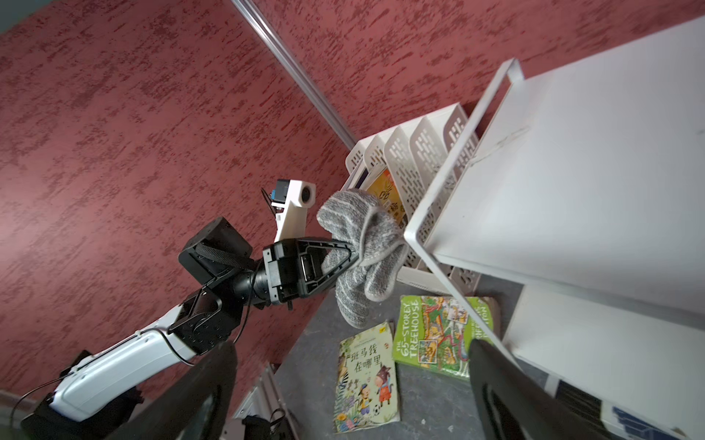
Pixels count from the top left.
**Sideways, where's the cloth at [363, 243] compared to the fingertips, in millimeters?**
right: 14 mm

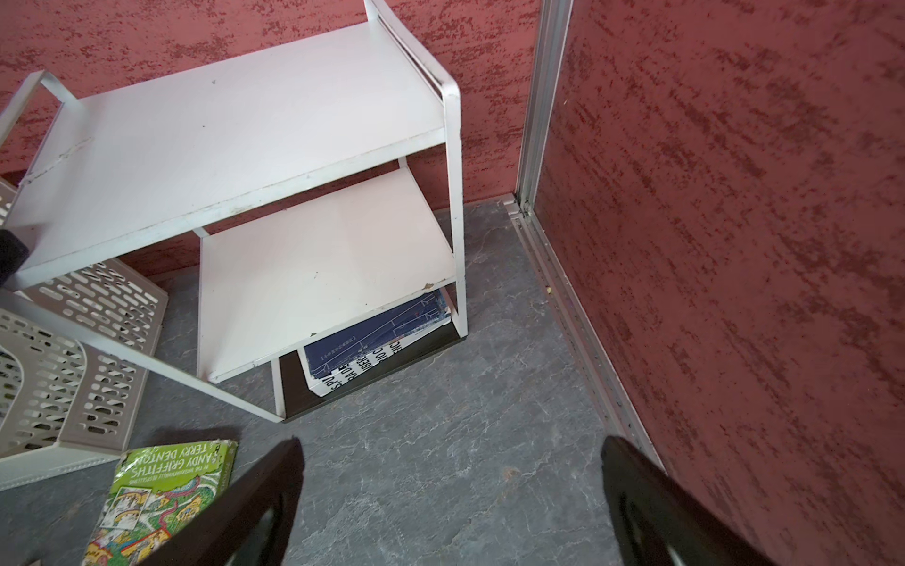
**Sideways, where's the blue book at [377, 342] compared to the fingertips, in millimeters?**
left: 99 mm

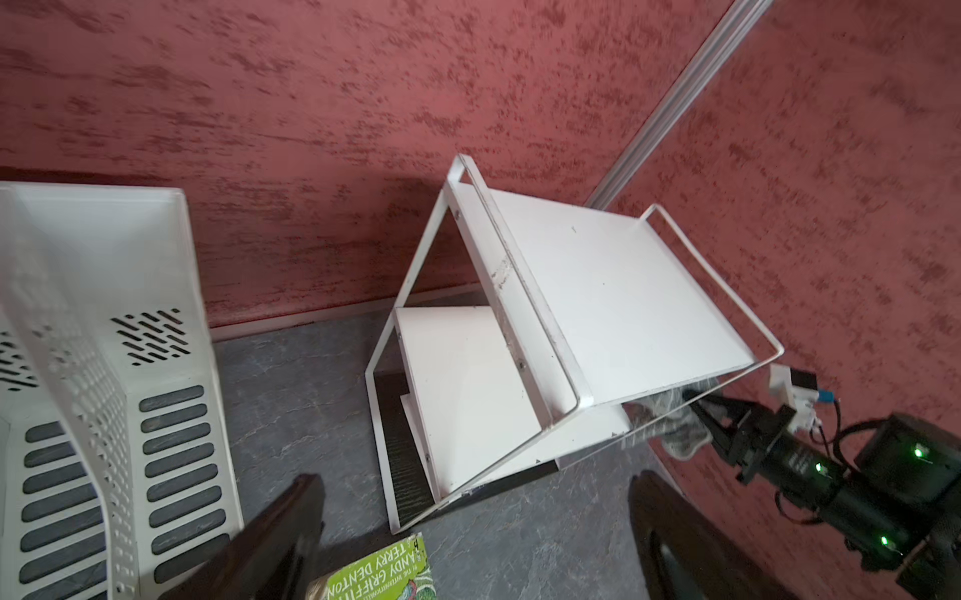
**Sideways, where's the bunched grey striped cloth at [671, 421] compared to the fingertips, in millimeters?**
right: 256 mm

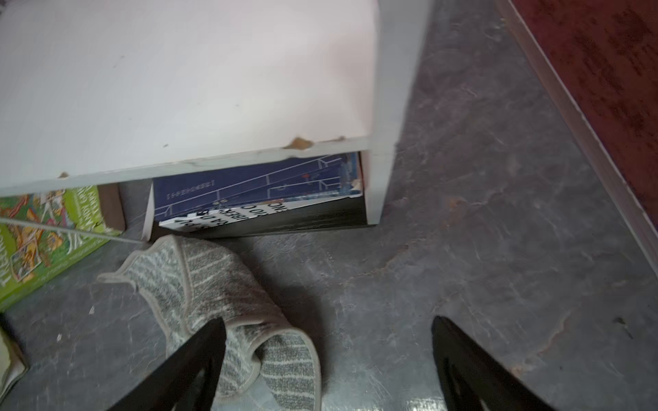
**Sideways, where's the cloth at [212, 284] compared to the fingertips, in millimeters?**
left: 112 mm

